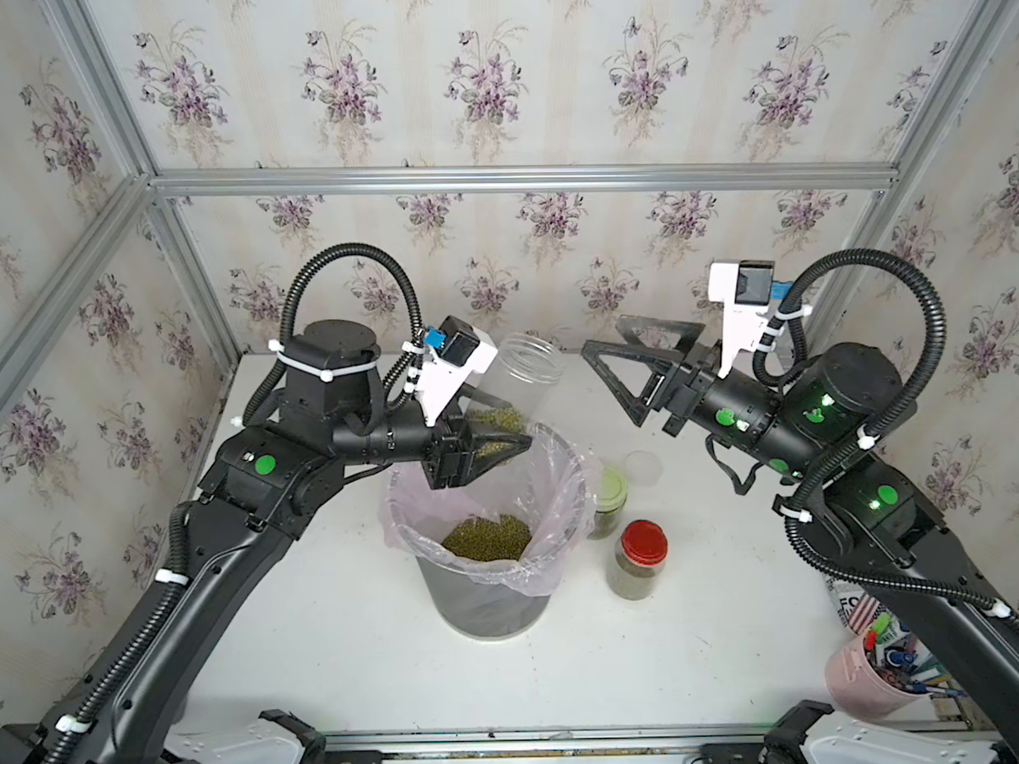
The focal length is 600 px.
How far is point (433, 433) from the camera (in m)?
0.535
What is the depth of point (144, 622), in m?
0.398
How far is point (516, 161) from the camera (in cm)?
97.9
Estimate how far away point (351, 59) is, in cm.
86.1
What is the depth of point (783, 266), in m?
1.139
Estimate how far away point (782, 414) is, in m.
0.481
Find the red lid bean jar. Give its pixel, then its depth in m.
(641, 548), 0.823 m
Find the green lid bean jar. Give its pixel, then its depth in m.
(613, 495), 0.895 m
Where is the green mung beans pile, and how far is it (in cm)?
(498, 536), 92.5 cm
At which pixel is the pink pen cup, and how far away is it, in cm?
(850, 681), 76.0 cm
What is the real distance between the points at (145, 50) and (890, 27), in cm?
103.2
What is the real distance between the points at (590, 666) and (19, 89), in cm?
103.4
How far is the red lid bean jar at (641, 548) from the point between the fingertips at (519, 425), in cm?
33.0
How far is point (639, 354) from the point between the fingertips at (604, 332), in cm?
7.2
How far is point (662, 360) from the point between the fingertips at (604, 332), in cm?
9.0
